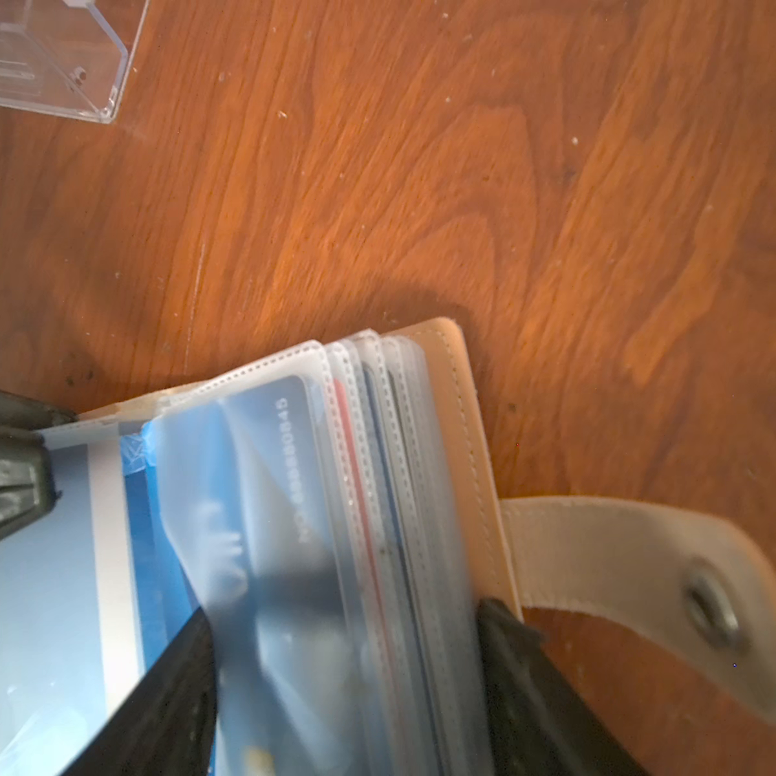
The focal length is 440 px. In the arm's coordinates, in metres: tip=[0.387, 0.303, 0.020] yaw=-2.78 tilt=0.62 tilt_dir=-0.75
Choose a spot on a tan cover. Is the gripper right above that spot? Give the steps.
Tan cover: pixel (465, 431)
Where the gripper would land: (355, 629)
Gap right in the image: about 0.024 m
Gap up in the image: about 0.040 m
Image right, in the arm's axes = (cos(yaw), sin(yaw)) = (cos(-2.78), sin(-2.78)) = (-0.935, -0.354)
Image up, in the arm's axes = (-sin(yaw), cos(yaw)) = (0.354, -0.935)
Move = gap right * image right + gap up * image up = 0.024 * (-0.935, -0.354) + 0.040 * (0.354, -0.935) = (-0.008, -0.046) m
Target = tip + move = (0.387, 0.303) + (-0.008, -0.046) = (0.379, 0.257) m
Distance to move = sqrt((-0.008)^2 + (-0.046)^2) = 0.047 m
Lined up (within 0.02 m)? 0.047 >= 0.02, so no
